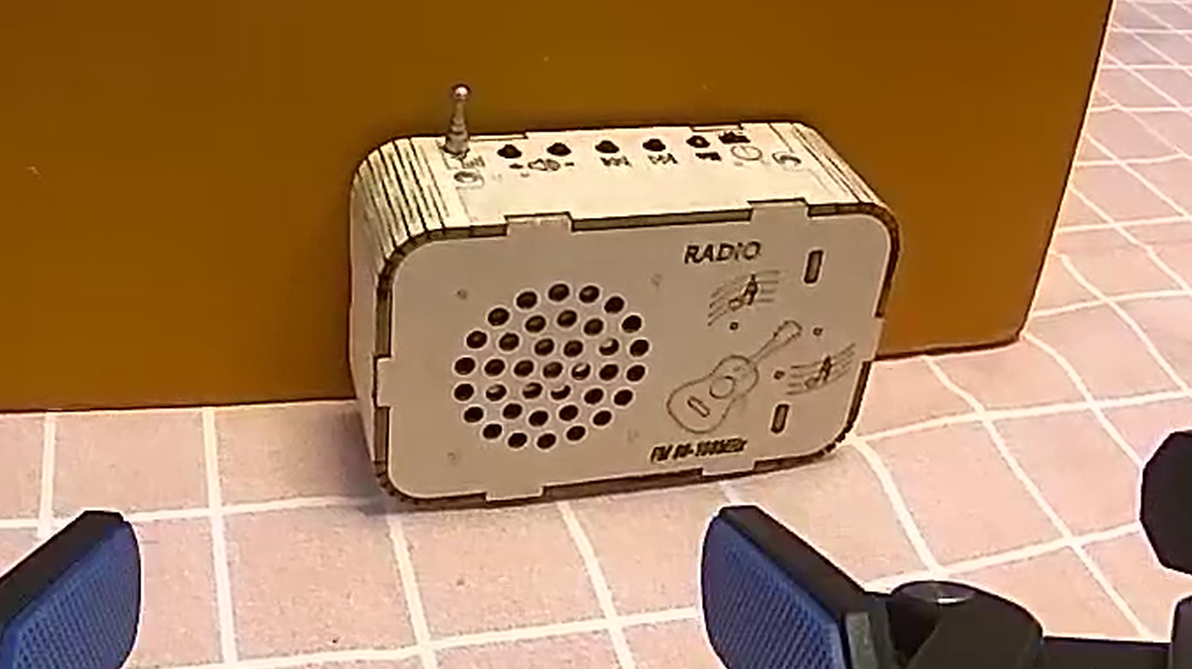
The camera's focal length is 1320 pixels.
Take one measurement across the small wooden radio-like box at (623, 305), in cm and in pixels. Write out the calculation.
Real span ≈ 7.8 cm
Opposite edges: (623, 129), (623, 481)
Span in pixels = 481 − 129 = 352 px
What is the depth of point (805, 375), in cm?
28.4
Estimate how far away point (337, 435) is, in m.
0.306
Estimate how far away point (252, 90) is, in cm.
27.4
